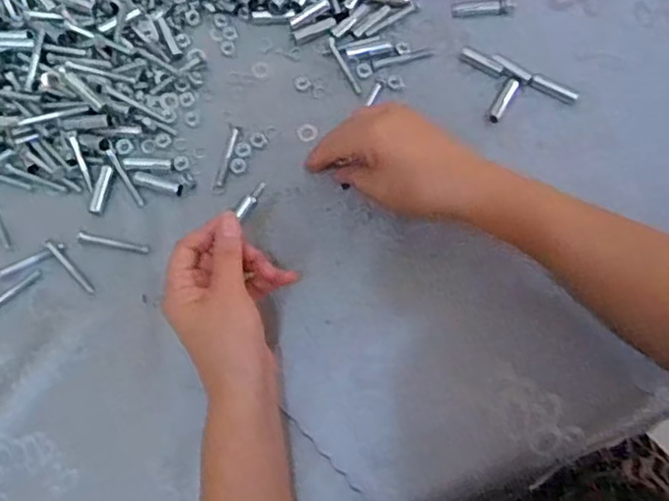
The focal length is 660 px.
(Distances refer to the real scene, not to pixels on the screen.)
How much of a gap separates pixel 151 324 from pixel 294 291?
111 millimetres

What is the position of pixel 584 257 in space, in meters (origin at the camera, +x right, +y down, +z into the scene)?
(0.164, 0.005, 0.430)

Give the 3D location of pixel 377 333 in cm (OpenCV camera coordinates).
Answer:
(3.3, 6.2, 49.1)

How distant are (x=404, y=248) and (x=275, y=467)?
7.52 inches

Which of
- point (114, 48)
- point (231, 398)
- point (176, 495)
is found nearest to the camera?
point (231, 398)

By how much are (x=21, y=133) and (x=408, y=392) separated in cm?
37.1

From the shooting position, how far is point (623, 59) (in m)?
0.557

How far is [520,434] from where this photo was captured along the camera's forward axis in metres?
0.459

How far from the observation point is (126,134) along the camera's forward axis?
0.543 meters

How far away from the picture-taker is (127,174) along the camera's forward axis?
533 millimetres

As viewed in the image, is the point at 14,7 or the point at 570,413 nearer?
the point at 570,413

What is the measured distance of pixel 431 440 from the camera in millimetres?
462

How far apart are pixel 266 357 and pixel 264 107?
232 millimetres

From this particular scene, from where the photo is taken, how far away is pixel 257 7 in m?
0.578

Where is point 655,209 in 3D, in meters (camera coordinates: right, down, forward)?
(0.258, -0.033, 0.529)

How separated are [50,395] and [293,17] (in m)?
0.368

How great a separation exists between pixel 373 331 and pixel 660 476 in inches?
14.36

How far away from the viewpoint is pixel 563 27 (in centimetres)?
57.7

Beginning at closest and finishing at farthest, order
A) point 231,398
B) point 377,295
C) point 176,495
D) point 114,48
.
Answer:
point 231,398 → point 176,495 → point 377,295 → point 114,48

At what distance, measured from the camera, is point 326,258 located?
513mm

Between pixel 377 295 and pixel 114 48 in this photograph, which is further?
pixel 114 48

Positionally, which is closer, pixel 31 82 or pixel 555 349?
pixel 555 349

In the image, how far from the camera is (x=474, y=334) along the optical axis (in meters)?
0.482
